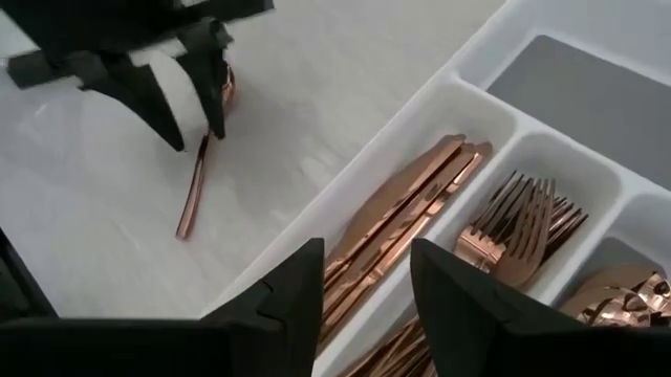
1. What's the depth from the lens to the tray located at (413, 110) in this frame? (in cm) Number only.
20.8
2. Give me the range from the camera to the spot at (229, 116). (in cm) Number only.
29.6
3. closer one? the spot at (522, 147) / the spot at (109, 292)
spot at (522, 147)
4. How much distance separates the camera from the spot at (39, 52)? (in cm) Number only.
21.5
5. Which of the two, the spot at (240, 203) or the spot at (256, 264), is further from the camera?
spot at (240, 203)
